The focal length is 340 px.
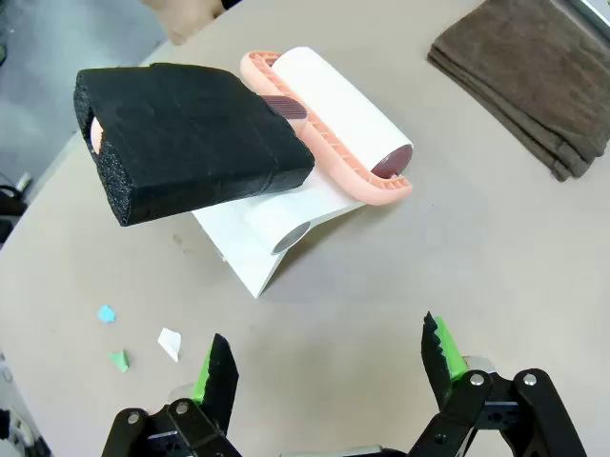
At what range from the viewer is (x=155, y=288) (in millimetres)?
258

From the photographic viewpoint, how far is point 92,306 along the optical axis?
266 mm

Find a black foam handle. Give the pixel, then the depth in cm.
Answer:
(191, 134), 11.3 cm

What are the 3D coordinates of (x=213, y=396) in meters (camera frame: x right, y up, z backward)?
(-0.032, -0.049, -0.103)

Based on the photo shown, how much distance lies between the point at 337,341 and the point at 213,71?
0.610ft

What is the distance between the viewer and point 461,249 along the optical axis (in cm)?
22.9

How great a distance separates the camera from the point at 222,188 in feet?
0.38

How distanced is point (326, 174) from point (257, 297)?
0.374 feet

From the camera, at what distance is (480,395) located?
0.08 metres

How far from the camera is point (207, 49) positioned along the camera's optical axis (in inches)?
11.04

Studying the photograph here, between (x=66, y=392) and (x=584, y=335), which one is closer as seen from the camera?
(x=584, y=335)

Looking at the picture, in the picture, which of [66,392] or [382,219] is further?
[66,392]

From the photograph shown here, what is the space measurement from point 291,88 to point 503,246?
0.18 m

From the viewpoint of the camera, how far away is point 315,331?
0.778ft

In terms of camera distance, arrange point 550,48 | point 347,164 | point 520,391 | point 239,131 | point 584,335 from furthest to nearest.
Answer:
point 550,48
point 584,335
point 347,164
point 239,131
point 520,391

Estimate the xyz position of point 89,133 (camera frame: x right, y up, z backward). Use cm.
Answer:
(-8.5, 4.3, -10.8)

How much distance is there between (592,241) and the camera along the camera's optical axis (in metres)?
0.21

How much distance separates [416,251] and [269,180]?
137 mm
